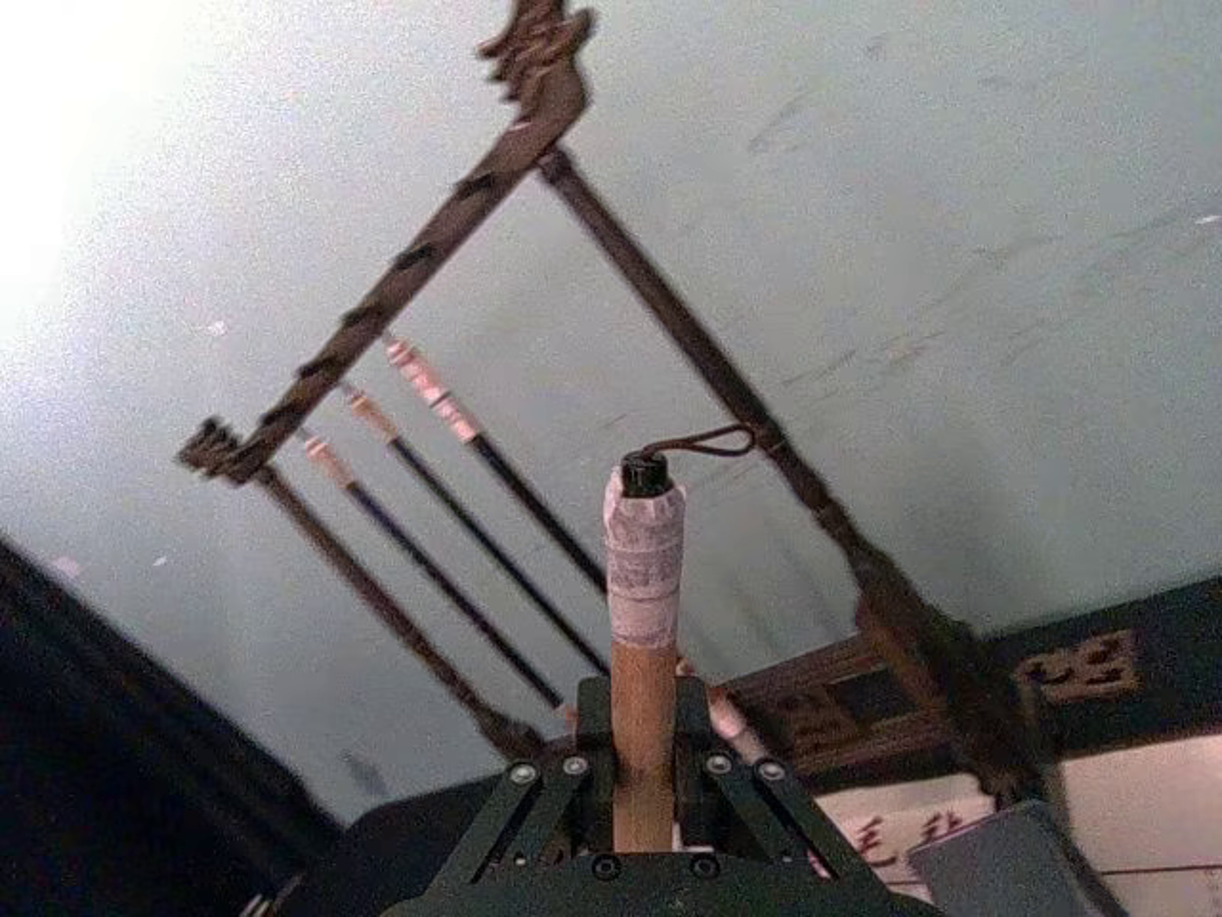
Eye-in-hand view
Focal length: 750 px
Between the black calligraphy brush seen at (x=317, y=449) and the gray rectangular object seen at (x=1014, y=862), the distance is 0.32 m.
